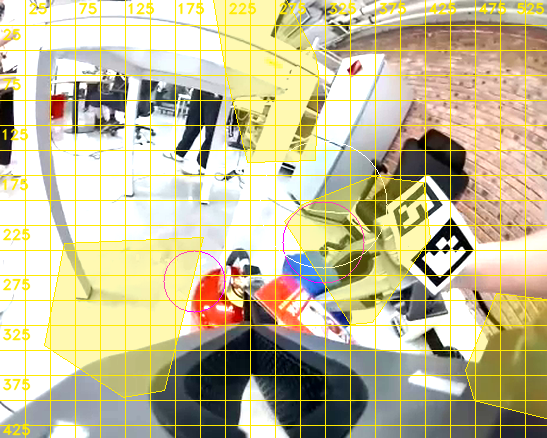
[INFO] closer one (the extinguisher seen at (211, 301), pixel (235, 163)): The extinguisher seen at (211, 301)
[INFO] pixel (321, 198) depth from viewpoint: 164 centimeters
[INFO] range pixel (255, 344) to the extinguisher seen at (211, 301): 14 centimeters
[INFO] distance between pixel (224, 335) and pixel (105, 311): 64 centimeters
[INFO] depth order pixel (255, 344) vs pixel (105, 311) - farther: Pixel (105, 311)
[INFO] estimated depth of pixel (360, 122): 133 centimeters
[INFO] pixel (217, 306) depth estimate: 21 centimeters
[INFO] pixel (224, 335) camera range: 8 centimeters
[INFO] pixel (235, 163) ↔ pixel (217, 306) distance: 234 centimeters
